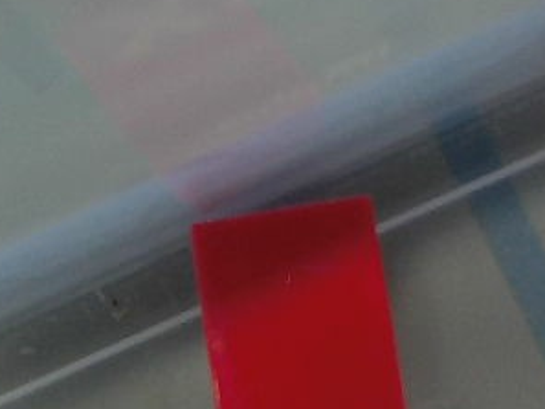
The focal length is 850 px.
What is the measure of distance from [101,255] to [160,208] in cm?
1.6

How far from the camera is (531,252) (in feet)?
0.58

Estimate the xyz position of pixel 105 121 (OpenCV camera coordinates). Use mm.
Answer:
(-36, -18, 180)

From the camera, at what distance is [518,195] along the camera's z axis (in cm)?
17.6

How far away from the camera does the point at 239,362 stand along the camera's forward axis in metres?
0.14

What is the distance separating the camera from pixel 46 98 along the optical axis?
0.591ft

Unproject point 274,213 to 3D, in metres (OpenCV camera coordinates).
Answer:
(0.000, 0.001, 0.141)

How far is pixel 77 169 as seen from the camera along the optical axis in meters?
0.18

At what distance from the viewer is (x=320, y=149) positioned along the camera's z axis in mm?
178

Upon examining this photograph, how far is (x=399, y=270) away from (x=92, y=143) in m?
0.07

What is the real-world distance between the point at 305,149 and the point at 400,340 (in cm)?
4.4

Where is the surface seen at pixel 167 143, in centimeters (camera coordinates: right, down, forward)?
(-2.2, -1.3, 18.0)

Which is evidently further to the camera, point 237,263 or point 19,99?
point 19,99

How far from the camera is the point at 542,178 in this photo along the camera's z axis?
0.18m

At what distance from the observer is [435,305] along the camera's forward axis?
0.576 feet

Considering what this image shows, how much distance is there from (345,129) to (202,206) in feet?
0.11

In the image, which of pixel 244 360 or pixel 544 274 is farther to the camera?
pixel 544 274

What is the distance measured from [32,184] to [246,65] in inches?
2.06

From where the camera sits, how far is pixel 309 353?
13.8 cm

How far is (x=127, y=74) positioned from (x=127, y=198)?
27 mm

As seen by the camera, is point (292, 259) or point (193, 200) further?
point (193, 200)
